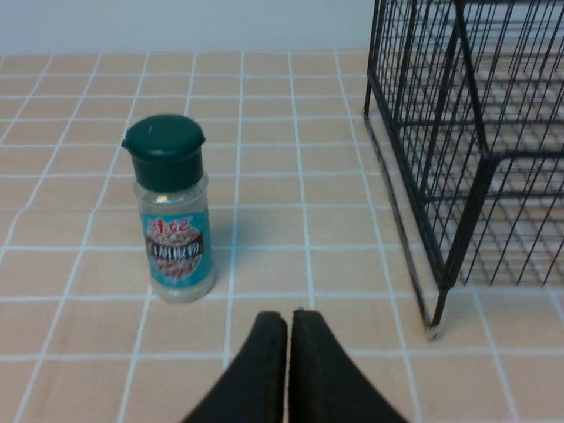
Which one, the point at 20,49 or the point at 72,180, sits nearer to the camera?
the point at 72,180

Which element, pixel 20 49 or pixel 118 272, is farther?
pixel 20 49

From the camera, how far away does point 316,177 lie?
15.71 inches

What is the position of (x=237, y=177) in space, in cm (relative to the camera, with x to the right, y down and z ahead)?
(-3.4, -2.5, 39.7)

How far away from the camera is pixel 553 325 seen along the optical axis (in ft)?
0.98

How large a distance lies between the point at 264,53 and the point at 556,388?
0.41m

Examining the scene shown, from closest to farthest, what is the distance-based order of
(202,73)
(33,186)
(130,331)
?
(130,331) → (33,186) → (202,73)

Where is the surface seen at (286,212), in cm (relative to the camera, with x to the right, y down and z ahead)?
(0.3, 0.1, 36.7)

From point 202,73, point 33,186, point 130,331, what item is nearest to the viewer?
point 130,331

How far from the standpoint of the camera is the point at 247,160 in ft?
1.36

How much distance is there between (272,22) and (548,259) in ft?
1.14

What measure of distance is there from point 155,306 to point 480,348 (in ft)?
0.59

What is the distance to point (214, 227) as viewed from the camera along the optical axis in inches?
13.94

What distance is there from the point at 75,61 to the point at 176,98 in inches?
5.18

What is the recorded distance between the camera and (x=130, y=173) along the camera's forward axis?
398 mm

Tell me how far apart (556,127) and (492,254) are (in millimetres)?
186

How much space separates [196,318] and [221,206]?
9.8 cm

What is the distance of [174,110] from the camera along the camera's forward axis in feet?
1.54

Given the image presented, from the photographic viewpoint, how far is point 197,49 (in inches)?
21.88

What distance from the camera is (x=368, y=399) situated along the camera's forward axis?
3.04 inches

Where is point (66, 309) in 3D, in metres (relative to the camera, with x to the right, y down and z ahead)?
(-0.121, 0.055, 0.297)

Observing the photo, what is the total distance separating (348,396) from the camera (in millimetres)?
80
